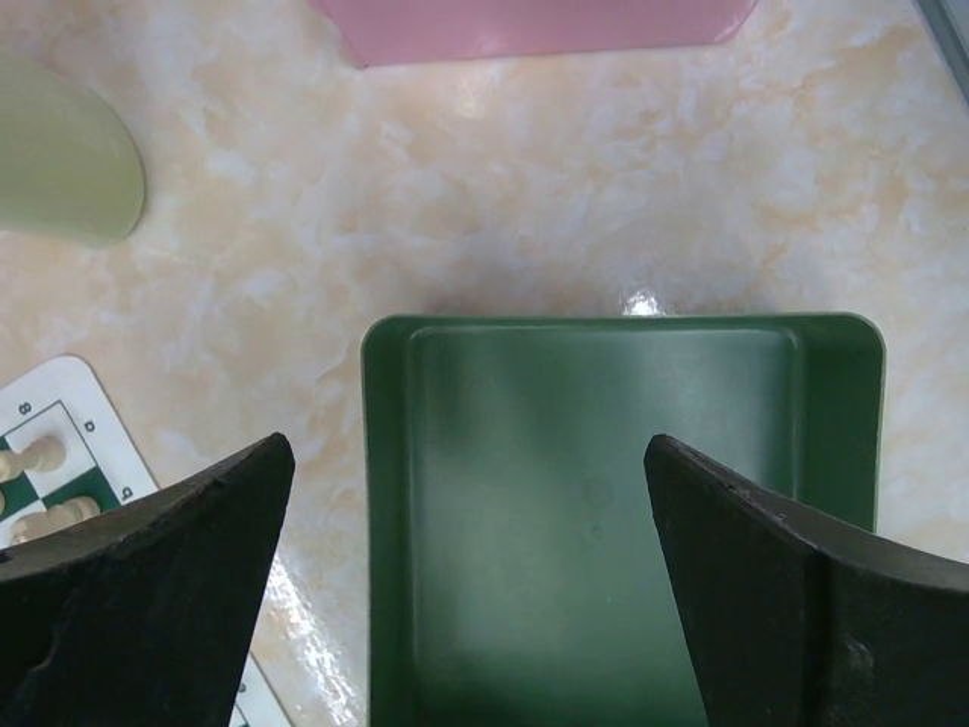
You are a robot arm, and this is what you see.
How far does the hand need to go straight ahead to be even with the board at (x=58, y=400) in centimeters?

9.5 centimeters

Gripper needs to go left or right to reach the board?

left

